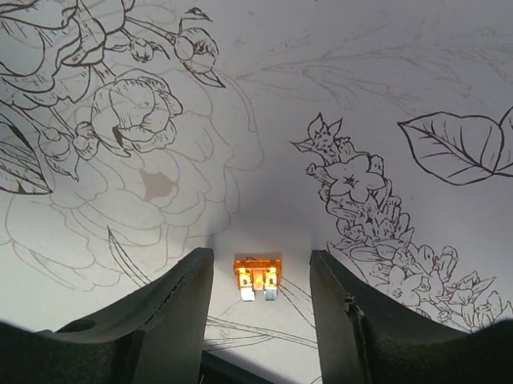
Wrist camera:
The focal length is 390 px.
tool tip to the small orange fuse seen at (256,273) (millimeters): 8
